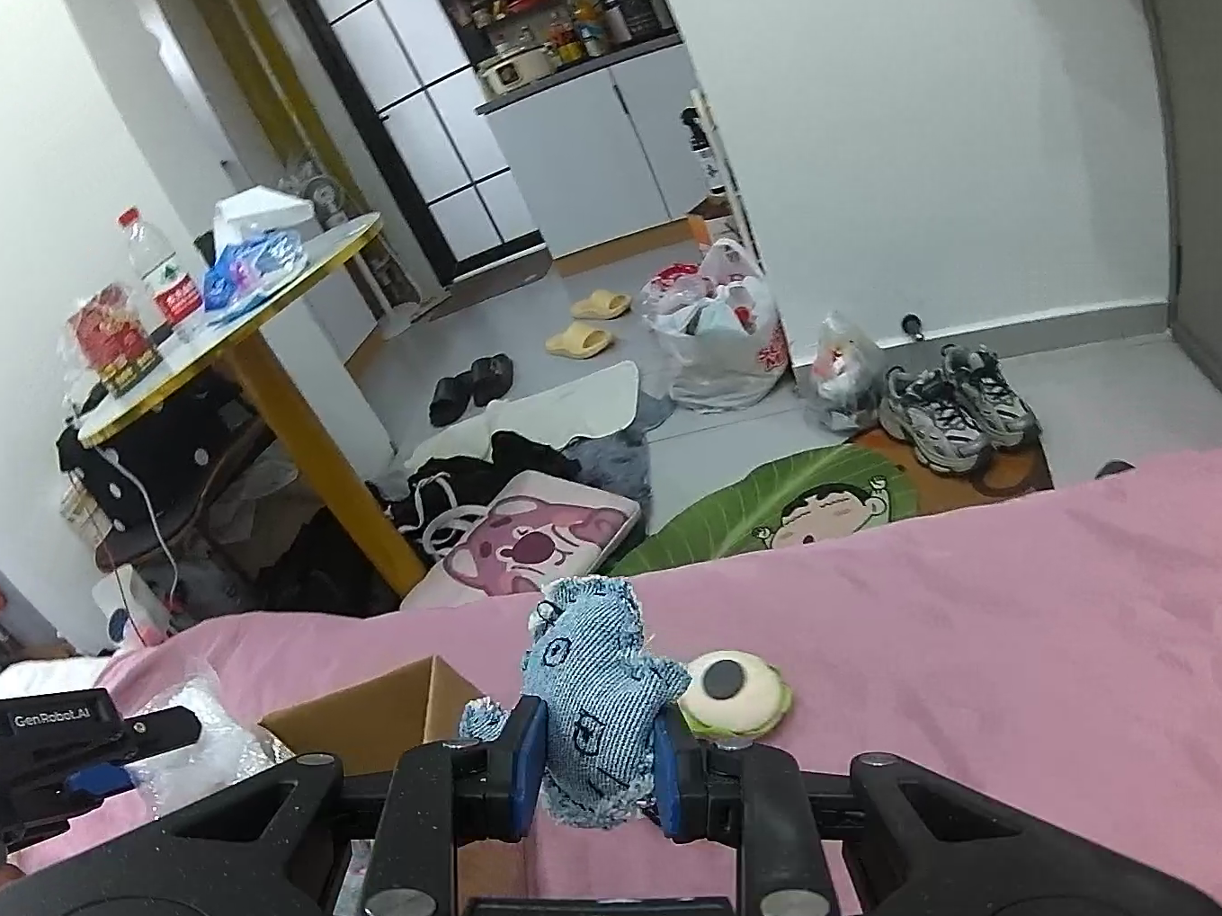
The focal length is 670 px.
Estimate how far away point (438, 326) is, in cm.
256.9
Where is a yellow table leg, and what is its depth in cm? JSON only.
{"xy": [263, 374], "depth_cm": 87.5}
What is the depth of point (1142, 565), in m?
0.287
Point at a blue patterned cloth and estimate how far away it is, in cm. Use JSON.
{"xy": [597, 679], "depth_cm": 13.0}
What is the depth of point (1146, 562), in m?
0.287
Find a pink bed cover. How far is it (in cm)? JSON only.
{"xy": [1086, 654], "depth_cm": 27.6}
